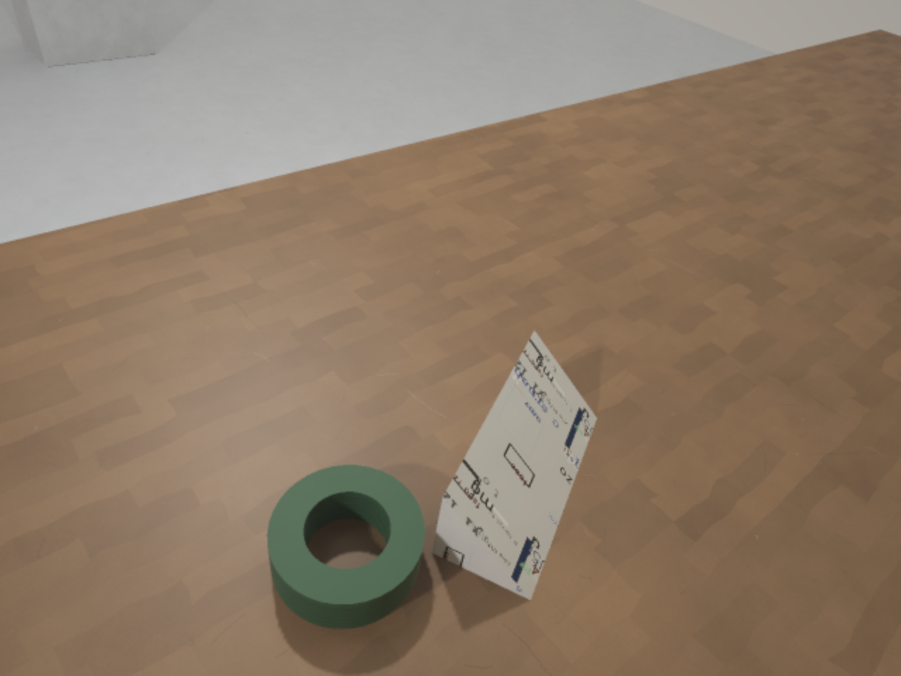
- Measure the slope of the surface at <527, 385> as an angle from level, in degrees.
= 43
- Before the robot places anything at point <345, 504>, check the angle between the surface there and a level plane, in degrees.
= 90
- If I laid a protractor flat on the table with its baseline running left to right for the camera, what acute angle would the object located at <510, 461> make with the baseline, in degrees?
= 66
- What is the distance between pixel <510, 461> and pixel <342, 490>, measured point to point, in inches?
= 2.7
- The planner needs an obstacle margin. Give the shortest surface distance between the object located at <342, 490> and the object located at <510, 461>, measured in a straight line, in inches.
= 0.2
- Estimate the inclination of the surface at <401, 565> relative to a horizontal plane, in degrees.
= 0
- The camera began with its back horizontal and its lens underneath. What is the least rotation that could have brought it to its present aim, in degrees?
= 48
